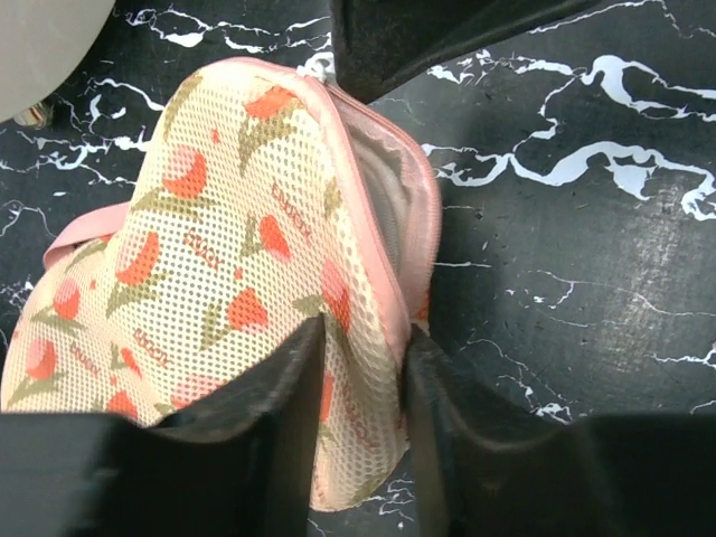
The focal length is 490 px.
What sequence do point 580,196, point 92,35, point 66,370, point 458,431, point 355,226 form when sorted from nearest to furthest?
point 458,431
point 355,226
point 66,370
point 580,196
point 92,35

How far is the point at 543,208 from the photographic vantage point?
0.228 metres

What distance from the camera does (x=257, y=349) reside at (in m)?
0.166

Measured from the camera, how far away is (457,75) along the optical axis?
0.242 m

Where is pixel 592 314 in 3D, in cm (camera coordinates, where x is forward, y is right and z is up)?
(22.1, 10.9, -2.2)

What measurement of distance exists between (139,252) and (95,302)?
0.033m

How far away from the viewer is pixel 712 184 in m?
0.206

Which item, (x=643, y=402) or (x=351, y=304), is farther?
(x=643, y=402)

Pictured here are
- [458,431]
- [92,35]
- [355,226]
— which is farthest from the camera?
[92,35]

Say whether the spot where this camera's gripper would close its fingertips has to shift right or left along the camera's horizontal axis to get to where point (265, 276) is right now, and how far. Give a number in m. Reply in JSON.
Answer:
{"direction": "left", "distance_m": 0.032}

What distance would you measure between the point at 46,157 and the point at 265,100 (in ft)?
0.844

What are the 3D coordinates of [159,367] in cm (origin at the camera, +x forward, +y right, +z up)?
(17.6, -7.2, -3.6)

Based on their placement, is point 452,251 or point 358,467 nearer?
point 358,467

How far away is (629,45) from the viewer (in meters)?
0.217

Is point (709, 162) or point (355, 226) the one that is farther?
point (709, 162)

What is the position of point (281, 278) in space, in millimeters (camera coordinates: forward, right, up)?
(158, -25, -3)

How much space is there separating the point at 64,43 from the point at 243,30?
10.4 cm

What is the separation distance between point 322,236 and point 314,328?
2.6 cm

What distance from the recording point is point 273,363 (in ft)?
0.352

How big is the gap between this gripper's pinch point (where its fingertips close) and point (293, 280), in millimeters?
28

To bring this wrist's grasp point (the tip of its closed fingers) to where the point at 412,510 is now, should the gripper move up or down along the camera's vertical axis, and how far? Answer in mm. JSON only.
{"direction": "down", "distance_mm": 104}

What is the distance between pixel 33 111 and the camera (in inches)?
12.12

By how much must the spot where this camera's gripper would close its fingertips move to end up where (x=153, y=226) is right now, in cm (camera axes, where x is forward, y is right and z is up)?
(3.2, -7.7, 3.6)

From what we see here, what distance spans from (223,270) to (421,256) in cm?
7.1

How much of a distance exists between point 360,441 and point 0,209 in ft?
1.092

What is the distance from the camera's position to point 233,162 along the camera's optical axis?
0.530ft

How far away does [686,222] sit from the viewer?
0.686ft
